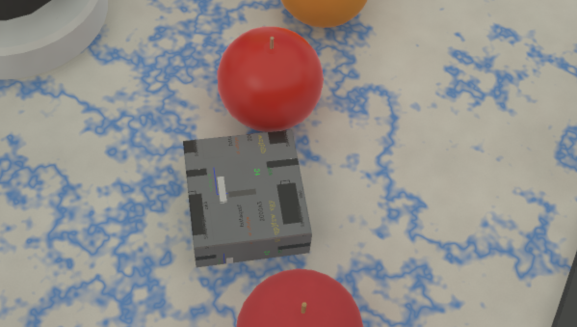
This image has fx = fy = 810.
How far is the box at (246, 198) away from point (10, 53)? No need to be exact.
205 millimetres
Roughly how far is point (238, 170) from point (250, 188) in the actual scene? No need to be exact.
16 millimetres
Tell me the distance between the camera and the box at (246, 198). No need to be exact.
531 millimetres
